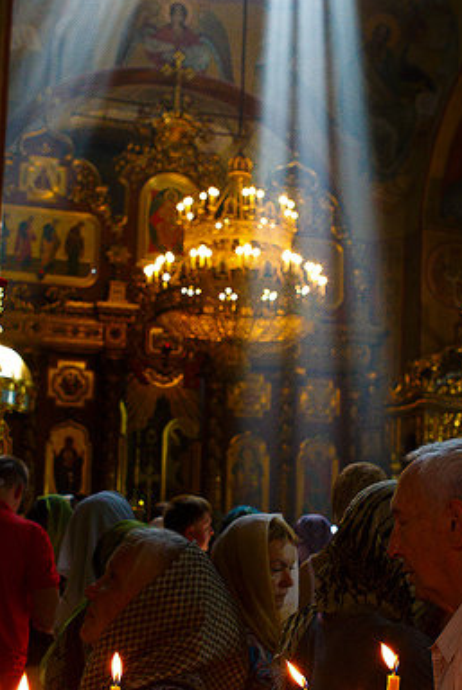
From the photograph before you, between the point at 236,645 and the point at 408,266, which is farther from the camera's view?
the point at 408,266

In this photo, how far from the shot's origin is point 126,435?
13423 mm

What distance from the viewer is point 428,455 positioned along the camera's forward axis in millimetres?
1569

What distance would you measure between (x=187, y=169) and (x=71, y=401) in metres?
3.61

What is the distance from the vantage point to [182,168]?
1381 cm

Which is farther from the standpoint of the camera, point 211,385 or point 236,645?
point 211,385

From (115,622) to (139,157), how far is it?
12.2m

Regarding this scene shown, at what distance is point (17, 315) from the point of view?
12.9 m

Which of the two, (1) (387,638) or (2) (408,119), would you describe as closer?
(1) (387,638)

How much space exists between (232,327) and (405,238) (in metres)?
3.91

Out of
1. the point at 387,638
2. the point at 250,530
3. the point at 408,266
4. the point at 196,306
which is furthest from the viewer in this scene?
the point at 408,266

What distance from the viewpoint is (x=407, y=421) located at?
42.1 ft

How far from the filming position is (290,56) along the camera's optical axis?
48.8 feet

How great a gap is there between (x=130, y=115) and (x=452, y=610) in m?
14.4

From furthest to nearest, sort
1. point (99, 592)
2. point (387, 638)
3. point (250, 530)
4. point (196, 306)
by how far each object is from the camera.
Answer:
1. point (196, 306)
2. point (250, 530)
3. point (99, 592)
4. point (387, 638)

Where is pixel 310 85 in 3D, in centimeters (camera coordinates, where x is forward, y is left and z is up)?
(1472, -116, 377)

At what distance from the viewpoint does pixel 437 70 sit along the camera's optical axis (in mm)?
14162

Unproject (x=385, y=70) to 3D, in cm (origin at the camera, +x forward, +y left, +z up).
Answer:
(1441, -221, 390)

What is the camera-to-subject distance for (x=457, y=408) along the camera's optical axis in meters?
12.5

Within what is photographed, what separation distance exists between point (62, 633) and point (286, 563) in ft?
2.56

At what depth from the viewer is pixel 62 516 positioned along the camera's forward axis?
5.67 meters

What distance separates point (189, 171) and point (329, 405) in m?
3.83

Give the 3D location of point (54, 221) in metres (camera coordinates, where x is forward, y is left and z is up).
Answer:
(13.53, 2.39, 1.66)
